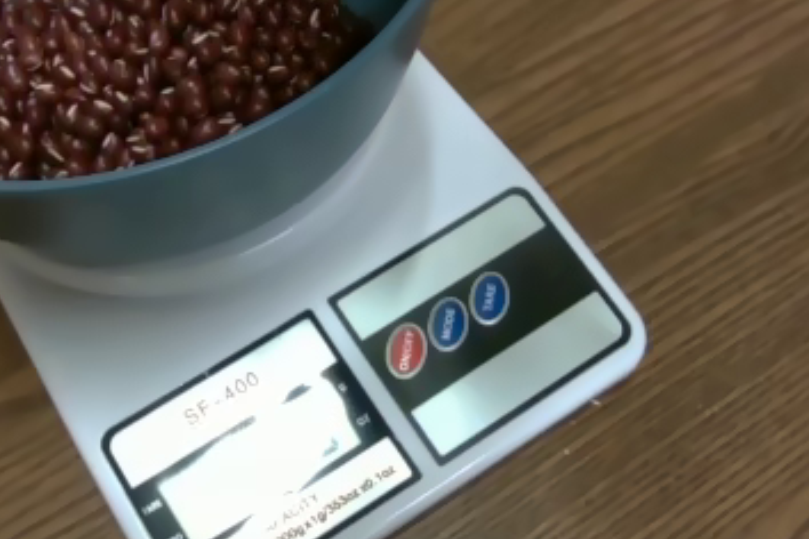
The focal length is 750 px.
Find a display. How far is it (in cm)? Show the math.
Location: (261, 457)
Endpoints: (148, 530), (363, 390)
Span in the image = √((363 - 148)² + (530 - 390)²) = 257 px
Real span ≈ 6.8 cm
Distance = focal length × real span / span in the image = 750 × 6.8 / 257 = 19.8 cm
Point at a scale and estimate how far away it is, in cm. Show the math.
Location: (295, 377)
Endpoints: (81, 447), (535, 182)
Span in the image = √((535 - 81)² + (447 - 182)²) = 526 px
Real span ≈ 15.1 cm
Distance = focal length × real span / span in the image = 750 × 15.1 / 526 = 21.5 cm
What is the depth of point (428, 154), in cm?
22.6
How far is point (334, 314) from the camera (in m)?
0.210
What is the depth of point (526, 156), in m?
0.250
